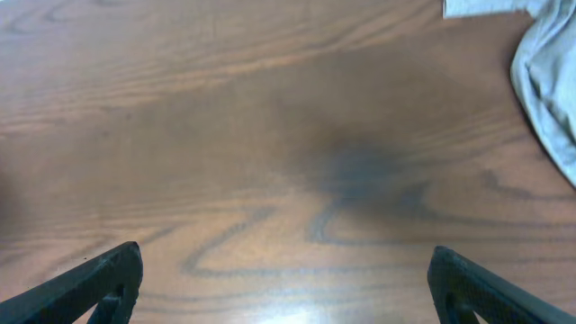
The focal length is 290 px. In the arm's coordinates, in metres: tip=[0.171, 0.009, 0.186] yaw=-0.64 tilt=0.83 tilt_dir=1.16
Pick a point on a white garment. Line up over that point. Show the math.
White garment: at (543, 70)
Going straight down, the gripper lands at: (335, 273)
Error right in the image ≈ 0.207 m
Error up in the image ≈ 0.182 m
Image right, in the arm's axes = (cos(yaw), sin(yaw)) = (cos(-0.64), sin(-0.64)) = (0.802, -0.597)
Image up, in the arm's axes = (-sin(yaw), cos(yaw)) = (0.597, 0.802)
Move = error right × image right + error up × image up = 0.207 × (0.802, -0.597) + 0.182 × (0.597, 0.802) = (0.275, 0.022) m
New position = tip + move = (0.171, 0.009) + (0.275, 0.022) = (0.446, 0.031) m
Length of the move = √(0.275² + 0.022²) = 0.276 m
Already lined up (within 0.02 m)? 0.276 ≥ 0.02, so no
